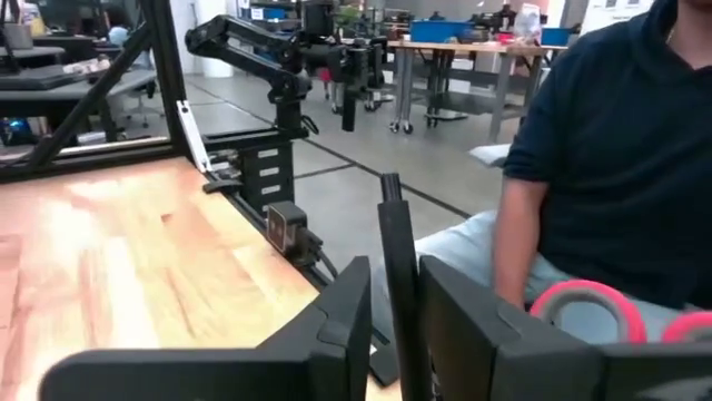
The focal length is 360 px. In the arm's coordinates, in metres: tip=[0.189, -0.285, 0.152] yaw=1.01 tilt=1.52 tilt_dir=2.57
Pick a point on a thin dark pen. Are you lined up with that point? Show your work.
Thin dark pen: pixel (395, 256)
Spot straight below the gripper: (392, 266)
Error right in the image ≈ 0.000 m
Error up in the image ≈ -0.001 m
Image right, in the arm's axes = (cos(yaw), sin(yaw)) = (cos(1.01), sin(1.01)) = (0.532, 0.847)
Image up, in the arm's axes = (-sin(yaw), cos(yaw)) = (-0.847, 0.532)
Move = error right × image right + error up × image up = 0.000 × (0.532, 0.847) + (-0.001) × (-0.847, 0.532) = (0.001, -0.001) m
New position = tip + move = (0.189, -0.285) + (0.001, -0.001) = (0.190, -0.286) m
Distance to move = √(0.001² + (-0.001)²) = 0.001 m
Lined up (within 0.02 m)? 0.001 < 0.02, so yes
